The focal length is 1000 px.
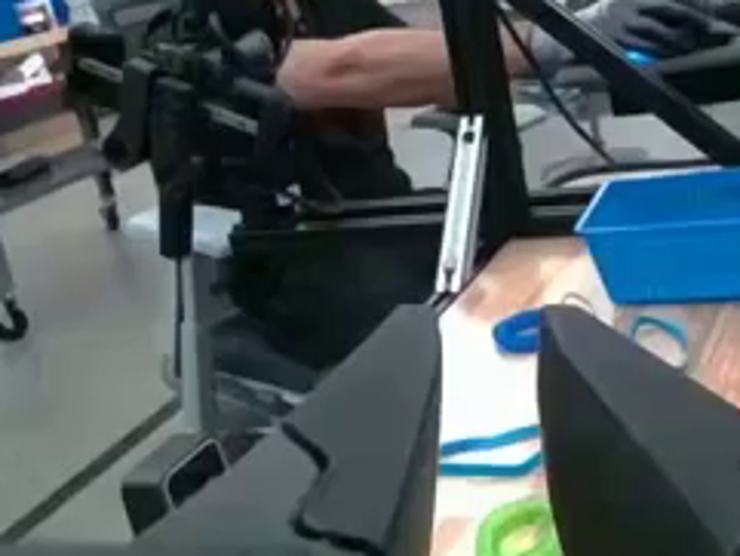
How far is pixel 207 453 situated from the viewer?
48.3 cm

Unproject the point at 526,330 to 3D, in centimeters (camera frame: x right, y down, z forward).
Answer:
(10.1, 3.3, 64.9)

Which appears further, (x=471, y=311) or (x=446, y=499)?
(x=471, y=311)

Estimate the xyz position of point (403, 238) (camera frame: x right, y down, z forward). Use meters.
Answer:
(0.030, -0.037, 0.893)

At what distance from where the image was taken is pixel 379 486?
0.225ft

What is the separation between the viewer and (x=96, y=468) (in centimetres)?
252.5

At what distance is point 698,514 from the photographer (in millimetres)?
65

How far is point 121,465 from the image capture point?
2.528 meters

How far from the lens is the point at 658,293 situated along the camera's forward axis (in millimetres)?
642

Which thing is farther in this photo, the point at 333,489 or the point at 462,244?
the point at 462,244

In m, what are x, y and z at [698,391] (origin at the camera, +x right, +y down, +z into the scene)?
(0.027, 0.009, 0.082)

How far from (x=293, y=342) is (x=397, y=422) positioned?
3.086 feet

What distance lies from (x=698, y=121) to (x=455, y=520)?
0.399 meters

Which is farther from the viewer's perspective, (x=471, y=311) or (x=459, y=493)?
(x=471, y=311)

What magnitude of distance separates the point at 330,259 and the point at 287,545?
0.902 metres

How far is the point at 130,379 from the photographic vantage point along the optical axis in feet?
9.786

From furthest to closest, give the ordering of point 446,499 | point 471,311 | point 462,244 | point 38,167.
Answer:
point 38,167, point 462,244, point 471,311, point 446,499

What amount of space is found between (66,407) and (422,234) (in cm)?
222.9

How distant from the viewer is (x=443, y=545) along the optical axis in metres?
0.459

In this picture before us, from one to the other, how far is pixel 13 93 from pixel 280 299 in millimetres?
4276

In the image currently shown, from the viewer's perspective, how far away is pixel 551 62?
0.839m

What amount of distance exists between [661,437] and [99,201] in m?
5.013

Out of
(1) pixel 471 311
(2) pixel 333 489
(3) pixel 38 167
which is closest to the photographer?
(2) pixel 333 489
